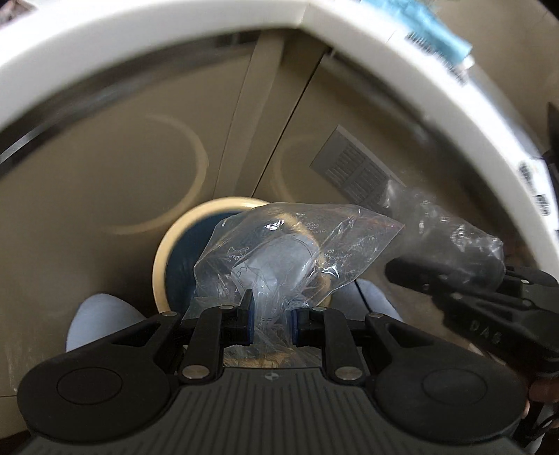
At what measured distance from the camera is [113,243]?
24.7 centimetres

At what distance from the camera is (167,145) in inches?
8.61

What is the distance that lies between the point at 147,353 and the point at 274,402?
0.041m

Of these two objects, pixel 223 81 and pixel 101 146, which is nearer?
pixel 101 146

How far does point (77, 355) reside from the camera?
0.180 feet

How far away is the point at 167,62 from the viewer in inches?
5.51

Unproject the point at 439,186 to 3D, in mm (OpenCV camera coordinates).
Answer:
(178, -51, 236)

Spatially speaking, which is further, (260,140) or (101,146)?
(260,140)

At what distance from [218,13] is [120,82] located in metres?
0.085

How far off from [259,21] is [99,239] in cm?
25.4

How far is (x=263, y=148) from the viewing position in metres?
0.368

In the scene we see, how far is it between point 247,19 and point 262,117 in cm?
16.8

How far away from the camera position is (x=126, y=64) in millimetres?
114

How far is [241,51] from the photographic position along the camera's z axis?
19.5 centimetres

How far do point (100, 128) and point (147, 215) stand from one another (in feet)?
0.497

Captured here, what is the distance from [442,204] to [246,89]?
0.251 m

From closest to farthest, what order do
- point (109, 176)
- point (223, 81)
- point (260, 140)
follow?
point (109, 176) → point (223, 81) → point (260, 140)

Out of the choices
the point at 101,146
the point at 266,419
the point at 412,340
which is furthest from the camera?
the point at 101,146

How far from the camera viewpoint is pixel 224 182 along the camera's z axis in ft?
1.351

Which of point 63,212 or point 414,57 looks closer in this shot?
point 63,212

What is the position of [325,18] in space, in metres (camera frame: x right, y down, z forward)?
(0.052, -0.218, 0.193)

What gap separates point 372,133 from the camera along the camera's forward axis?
25.1 cm

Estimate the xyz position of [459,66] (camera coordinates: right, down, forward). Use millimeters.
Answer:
(217, -196, 199)
